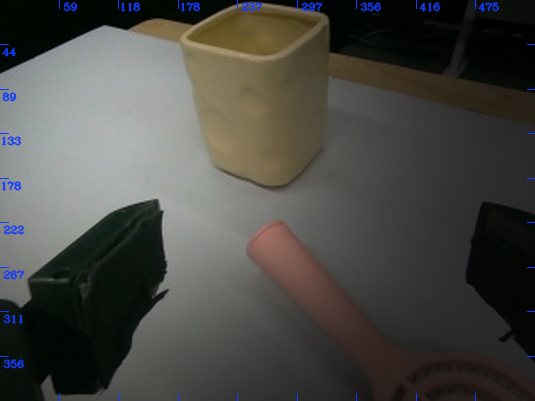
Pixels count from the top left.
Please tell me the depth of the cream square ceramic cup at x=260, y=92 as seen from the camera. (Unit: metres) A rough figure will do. 0.22
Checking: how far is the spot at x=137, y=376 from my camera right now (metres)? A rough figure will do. 0.20
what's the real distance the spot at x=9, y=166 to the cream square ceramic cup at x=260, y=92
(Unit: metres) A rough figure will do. 0.27
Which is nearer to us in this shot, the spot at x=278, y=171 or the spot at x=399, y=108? spot at x=278, y=171
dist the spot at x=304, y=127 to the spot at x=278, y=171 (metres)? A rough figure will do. 0.04
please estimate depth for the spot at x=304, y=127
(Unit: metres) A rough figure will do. 0.26
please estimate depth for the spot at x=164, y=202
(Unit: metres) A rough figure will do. 0.29
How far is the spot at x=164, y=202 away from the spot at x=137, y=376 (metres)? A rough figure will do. 0.13
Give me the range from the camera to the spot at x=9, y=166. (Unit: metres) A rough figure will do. 0.34
